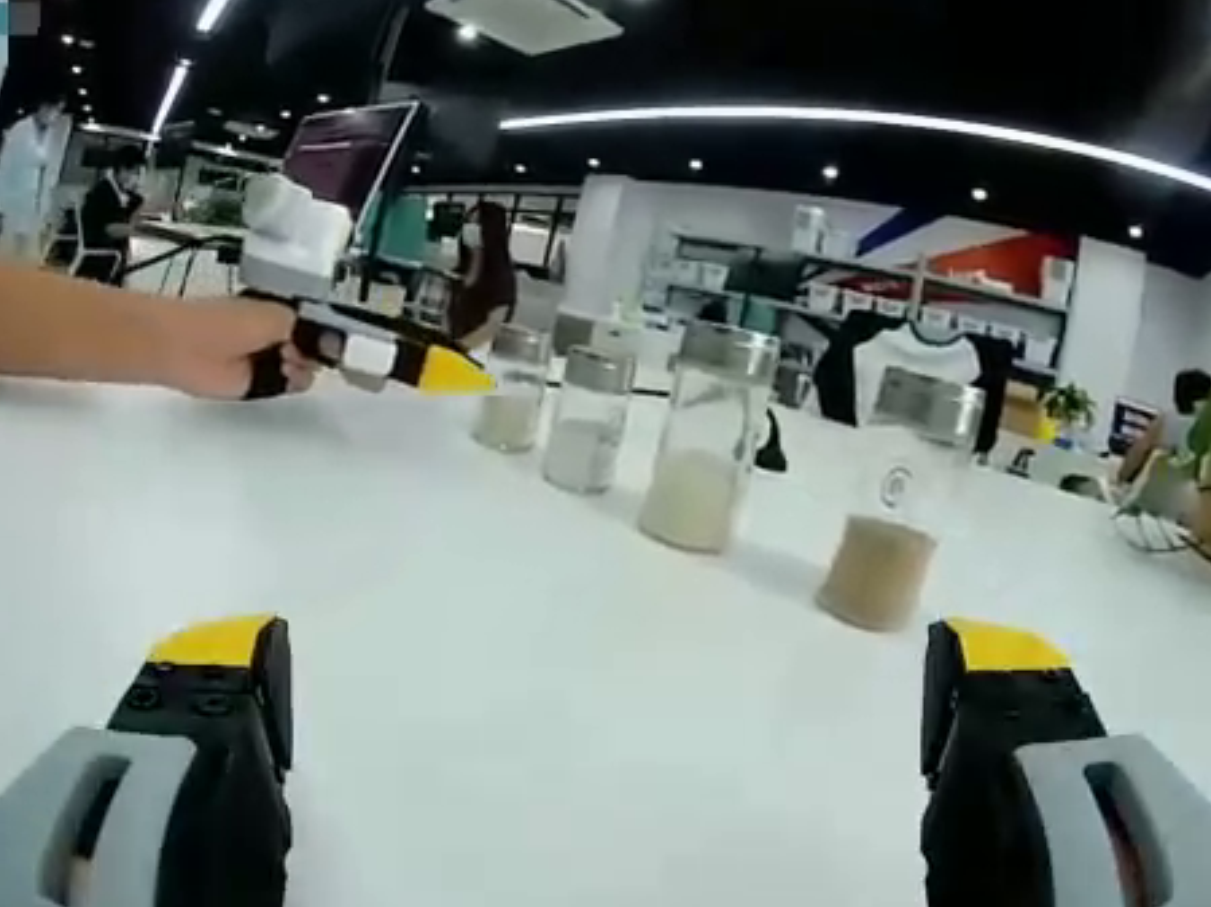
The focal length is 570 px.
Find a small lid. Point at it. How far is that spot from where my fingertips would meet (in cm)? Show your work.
Where the fingertips would meet: at (654, 605), depth ≈ 12.8 cm
Small lid: at (725, 348), depth ≈ 28.2 cm
Ahead = object depth − fingertip depth = 28.2 − 12.8 = 15.4 cm
Right of the fingertips ≈ 4.8 cm
Down from the fingertips ≈ -6.8 cm
Total distance = √(ahead² + right² + down²) = √(15.4² + 4.8² + (-6.8)²) = 17.5 cm
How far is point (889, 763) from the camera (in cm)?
13.6
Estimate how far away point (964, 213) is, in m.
4.419
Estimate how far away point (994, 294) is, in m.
4.015
